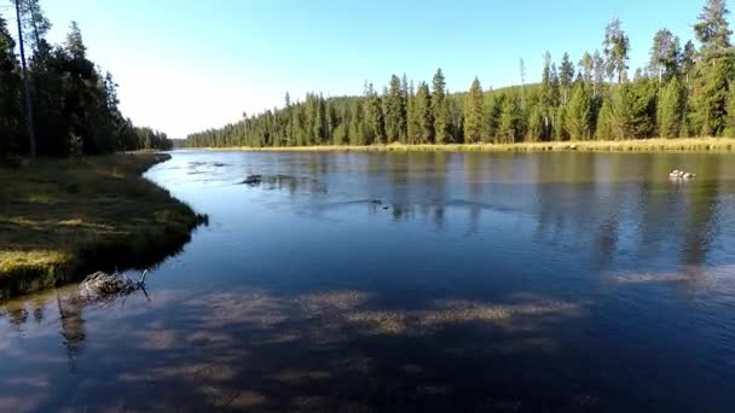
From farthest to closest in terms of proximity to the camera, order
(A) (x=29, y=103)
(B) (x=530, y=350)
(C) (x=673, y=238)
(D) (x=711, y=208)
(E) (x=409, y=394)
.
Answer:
(A) (x=29, y=103) > (D) (x=711, y=208) > (C) (x=673, y=238) > (B) (x=530, y=350) > (E) (x=409, y=394)

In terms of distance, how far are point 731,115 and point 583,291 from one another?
236 feet

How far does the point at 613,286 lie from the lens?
1284 cm

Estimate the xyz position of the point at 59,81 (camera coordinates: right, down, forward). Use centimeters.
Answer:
(-3369, -1370, 4800)

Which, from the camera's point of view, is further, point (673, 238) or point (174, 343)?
point (673, 238)

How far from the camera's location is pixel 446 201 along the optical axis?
94.1 ft

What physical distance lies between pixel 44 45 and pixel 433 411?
194ft

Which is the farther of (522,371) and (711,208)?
(711,208)

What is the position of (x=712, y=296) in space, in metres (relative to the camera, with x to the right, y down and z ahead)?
(9.34, 2.44, 11.87)

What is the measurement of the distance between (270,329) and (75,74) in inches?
2168

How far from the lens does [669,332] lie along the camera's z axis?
391 inches

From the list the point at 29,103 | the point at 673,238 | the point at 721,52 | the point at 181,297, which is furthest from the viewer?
the point at 721,52

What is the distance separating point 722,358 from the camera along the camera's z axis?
886 centimetres

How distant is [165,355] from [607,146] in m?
78.4

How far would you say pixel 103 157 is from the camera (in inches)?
2063

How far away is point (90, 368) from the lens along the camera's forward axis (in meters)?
9.07

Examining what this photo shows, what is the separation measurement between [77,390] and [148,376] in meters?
1.20

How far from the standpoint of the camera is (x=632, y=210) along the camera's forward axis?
2308 cm

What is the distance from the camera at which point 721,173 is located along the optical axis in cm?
3675

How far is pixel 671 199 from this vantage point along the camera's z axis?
84.3 feet

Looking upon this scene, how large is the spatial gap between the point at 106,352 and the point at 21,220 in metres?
12.1

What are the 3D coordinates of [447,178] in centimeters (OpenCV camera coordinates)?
(777, -275, 4238)

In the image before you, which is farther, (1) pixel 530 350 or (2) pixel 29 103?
(2) pixel 29 103
